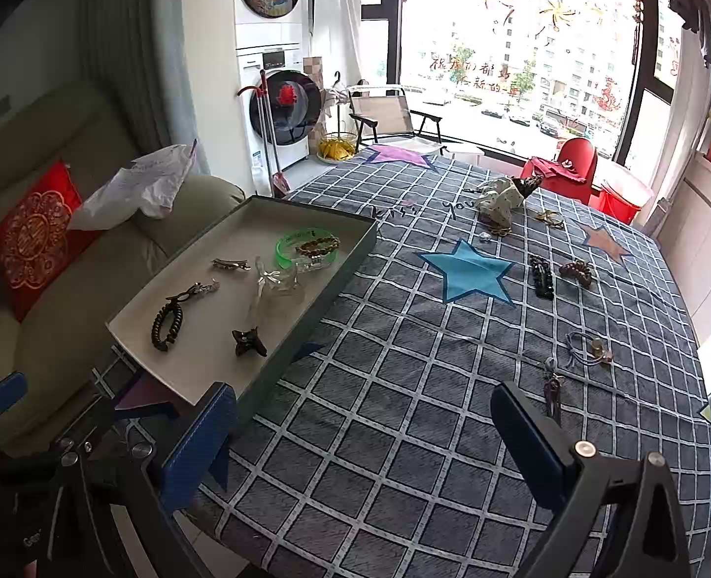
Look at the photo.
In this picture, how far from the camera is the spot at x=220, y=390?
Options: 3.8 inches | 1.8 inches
3.8 inches
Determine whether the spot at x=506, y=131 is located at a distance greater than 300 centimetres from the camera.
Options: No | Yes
No
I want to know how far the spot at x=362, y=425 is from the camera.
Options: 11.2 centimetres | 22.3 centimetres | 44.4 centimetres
22.3 centimetres
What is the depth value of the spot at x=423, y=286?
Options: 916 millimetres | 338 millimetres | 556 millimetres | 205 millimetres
338 millimetres
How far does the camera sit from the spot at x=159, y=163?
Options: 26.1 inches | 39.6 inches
26.1 inches
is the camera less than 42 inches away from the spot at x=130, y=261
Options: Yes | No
Yes
